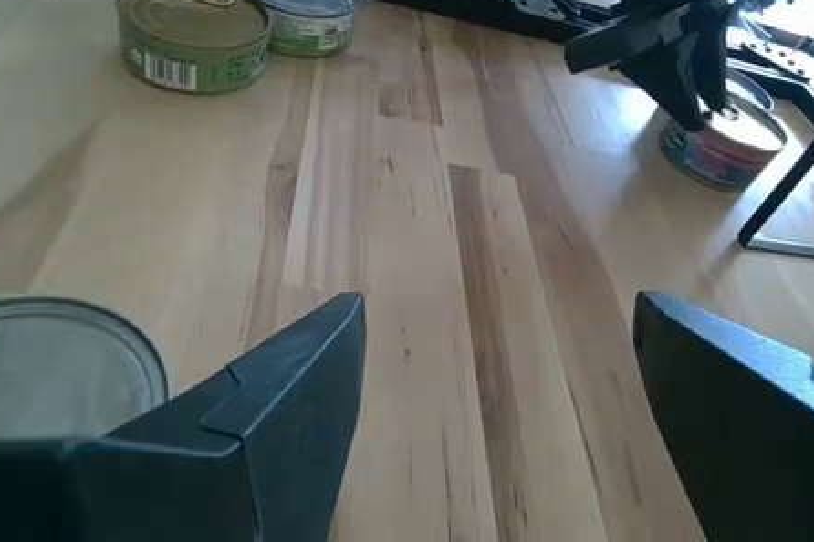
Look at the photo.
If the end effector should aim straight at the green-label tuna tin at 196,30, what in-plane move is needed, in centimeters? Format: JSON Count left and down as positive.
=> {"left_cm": 16.1, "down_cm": -3.6}
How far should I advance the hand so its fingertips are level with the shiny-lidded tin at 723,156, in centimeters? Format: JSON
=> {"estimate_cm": 31.8}
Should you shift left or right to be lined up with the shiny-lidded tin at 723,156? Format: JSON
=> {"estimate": "right"}
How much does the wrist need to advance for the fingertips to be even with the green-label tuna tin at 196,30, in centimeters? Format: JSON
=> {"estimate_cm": 26.2}
